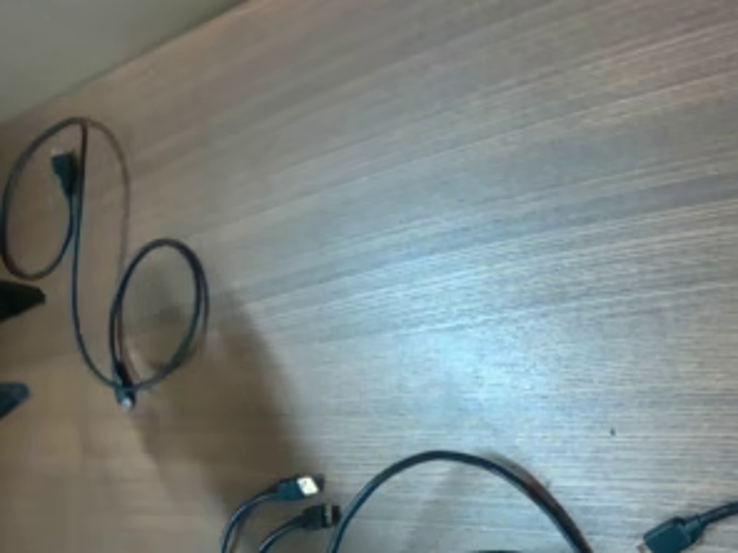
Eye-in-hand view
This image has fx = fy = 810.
Prompt: How far does the camera sit from the point at 56,168? (in m) Answer in a sentence.
Response: In this image, the depth of the point at 56,168 is roughly 0.825m.

Prompt: From where this photo was taken, how far away is the point at 128,307? (in m) Answer in a sentence.
Response: In camera coordinates, the point at 128,307 has a depth of 0.720m.

Prompt: How far back from the lens is the point at 532,546? (in m) Answer in a sentence.
Response: The camera is separated from the point at 532,546 by 0.433m.

Prompt: Distance, the point at 292,427 to the point at 532,546? (in m) Answer in a sentence.
Response: The direct distance between the point at 292,427 and the point at 532,546 works out to 0.200m.

